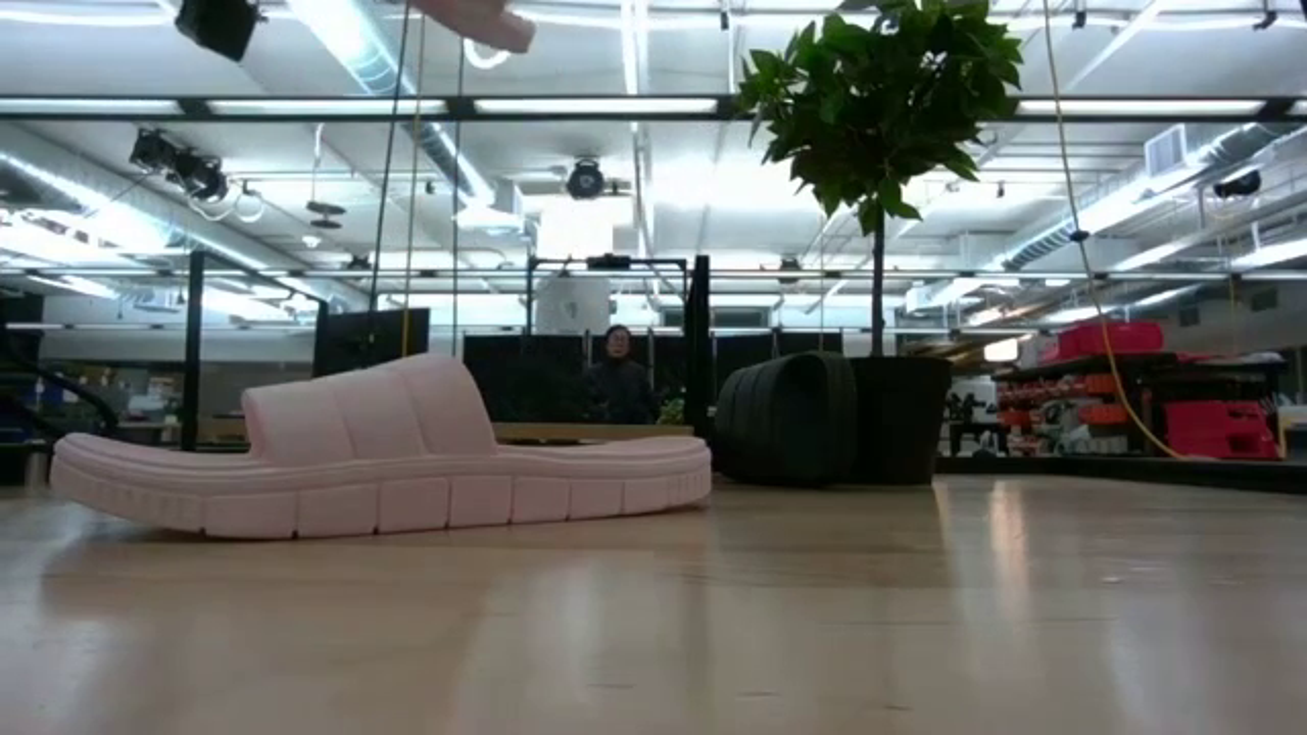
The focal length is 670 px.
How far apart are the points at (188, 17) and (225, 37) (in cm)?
1.8
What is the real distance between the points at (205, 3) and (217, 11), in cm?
0.7
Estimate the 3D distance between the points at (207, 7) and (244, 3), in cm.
1.8
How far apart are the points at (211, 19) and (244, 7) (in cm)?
1.8
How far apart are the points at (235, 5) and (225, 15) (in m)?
0.008
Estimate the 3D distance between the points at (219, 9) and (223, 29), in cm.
1.0
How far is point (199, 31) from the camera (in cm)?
36.3
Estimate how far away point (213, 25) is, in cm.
36.2
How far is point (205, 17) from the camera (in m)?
0.361
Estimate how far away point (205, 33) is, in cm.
36.3
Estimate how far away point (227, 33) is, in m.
0.368
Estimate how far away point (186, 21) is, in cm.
36.1
